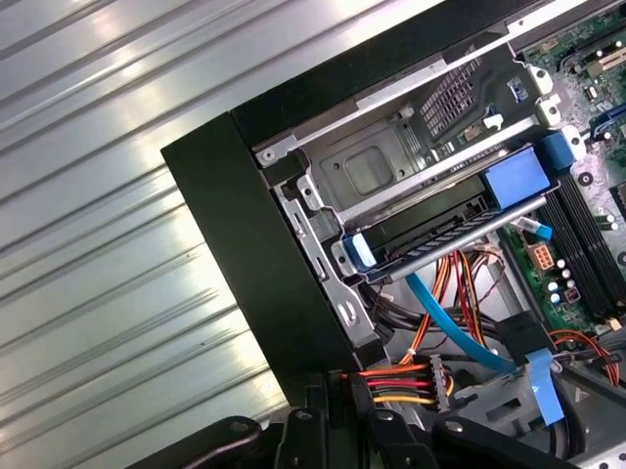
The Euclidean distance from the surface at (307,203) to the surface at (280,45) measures 22.6 cm.
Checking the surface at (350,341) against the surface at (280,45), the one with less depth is the surface at (350,341).
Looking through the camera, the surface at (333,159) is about 33.8 cm away.
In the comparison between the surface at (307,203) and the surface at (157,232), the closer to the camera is the surface at (307,203).
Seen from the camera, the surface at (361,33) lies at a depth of 34.4 cm.
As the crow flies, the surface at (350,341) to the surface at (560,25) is 32.4 cm.
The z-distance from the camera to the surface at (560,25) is 31.6 cm.
